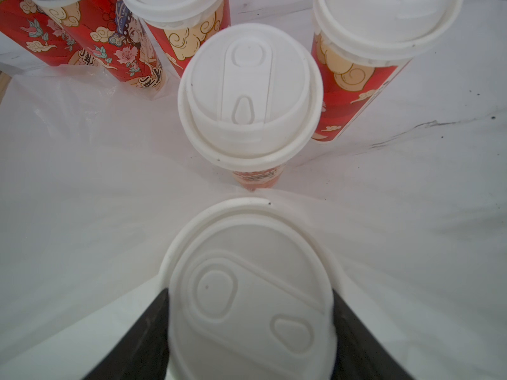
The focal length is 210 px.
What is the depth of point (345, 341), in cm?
7.2
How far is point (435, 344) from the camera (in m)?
0.232
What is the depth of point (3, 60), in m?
0.380
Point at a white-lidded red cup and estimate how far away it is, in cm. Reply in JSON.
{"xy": [250, 94], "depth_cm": 11.7}
